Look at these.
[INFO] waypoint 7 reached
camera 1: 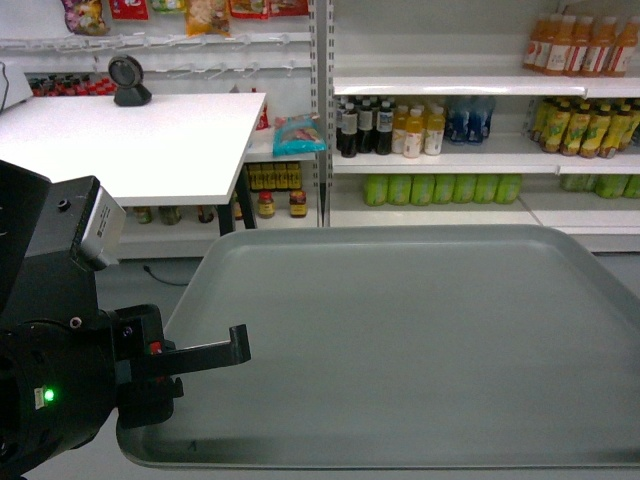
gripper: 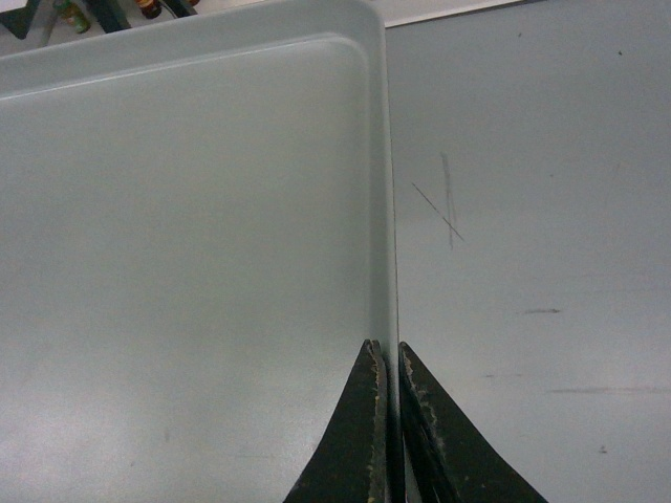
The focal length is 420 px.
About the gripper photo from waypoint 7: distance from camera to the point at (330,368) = 110 millimeters
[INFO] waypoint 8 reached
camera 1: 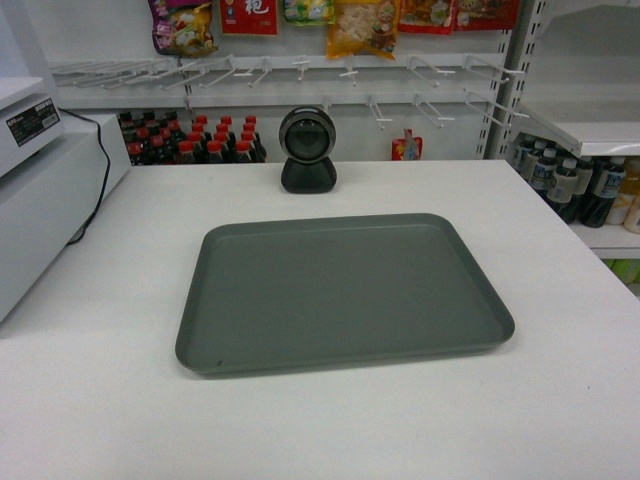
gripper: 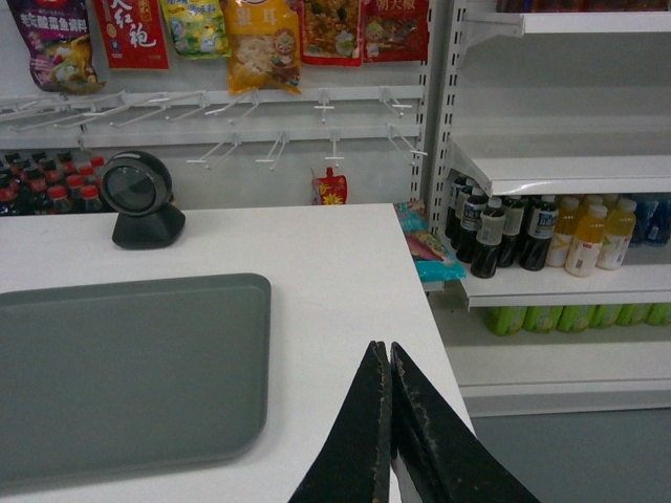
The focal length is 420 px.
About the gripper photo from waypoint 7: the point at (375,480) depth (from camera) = 62 millimeters
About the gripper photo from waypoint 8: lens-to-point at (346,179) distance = 1187 millimeters
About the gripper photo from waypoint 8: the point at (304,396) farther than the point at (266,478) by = 66 millimeters
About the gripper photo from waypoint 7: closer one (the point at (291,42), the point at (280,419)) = the point at (280,419)
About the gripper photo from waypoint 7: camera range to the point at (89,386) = 121 millimeters
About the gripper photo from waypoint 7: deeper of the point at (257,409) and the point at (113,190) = the point at (113,190)
